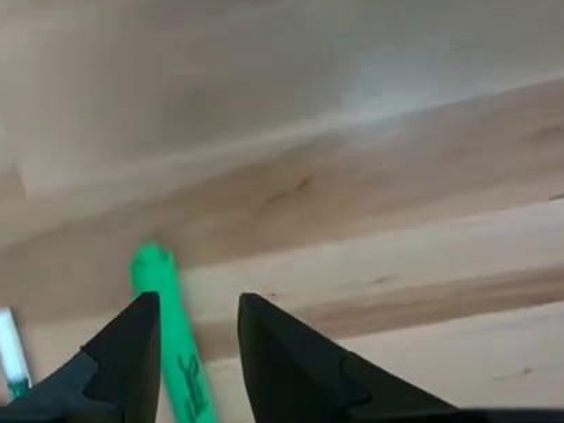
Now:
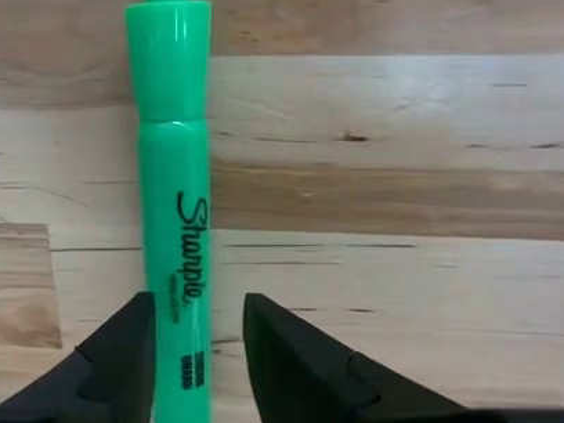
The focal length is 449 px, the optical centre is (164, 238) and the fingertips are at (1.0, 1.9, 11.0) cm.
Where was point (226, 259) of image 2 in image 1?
[217, 377]
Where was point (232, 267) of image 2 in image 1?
[223, 379]
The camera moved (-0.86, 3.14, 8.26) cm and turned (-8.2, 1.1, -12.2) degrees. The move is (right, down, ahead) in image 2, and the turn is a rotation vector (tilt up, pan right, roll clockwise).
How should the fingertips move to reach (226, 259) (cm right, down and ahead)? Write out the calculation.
Same point in image 1: (217, 377)
Lens distortion: small
Corrected for the turn = (217, 377) rotated by (8.2, -1.1, 12.2) degrees = (184, 316)
Parallax in y = 316 - 259 = 57 px
Pixels from centre = 316 - 238 = 78 px
Depth = (focal length * move down - pixels from centre * move ahead) / parallax = (449 * 3.14 - 78 * 8.26) / 57 = (1409.86 - 644.28) / 57 = 765.58 / 57 = 13.4 cm
Right of the camera = (x - centre x) * depth / focal length = (226 - 164) * 13.4 / 449 = 1.9 cm
Down from the camera = (y - centre y) * depth / focal length = (259 - 238) * 13.4 / 449 = 0.6 cm
Offset = (right, down, depth) - fingertips = (1.9, 0.6, 13.4) - (1.0, 1.9, 11.0) = (0.9, -1.3, 2.4) cm
Would closing now pinch that exact spot? no
